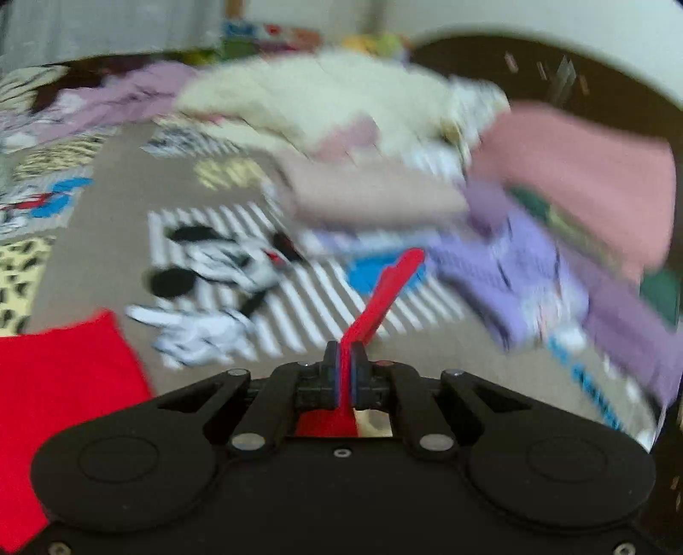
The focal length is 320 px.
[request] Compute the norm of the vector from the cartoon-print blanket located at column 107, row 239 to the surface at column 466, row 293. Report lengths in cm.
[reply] 50.0cm
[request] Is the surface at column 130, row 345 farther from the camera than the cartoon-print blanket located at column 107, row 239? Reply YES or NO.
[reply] NO
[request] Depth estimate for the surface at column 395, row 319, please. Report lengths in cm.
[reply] 35.4cm
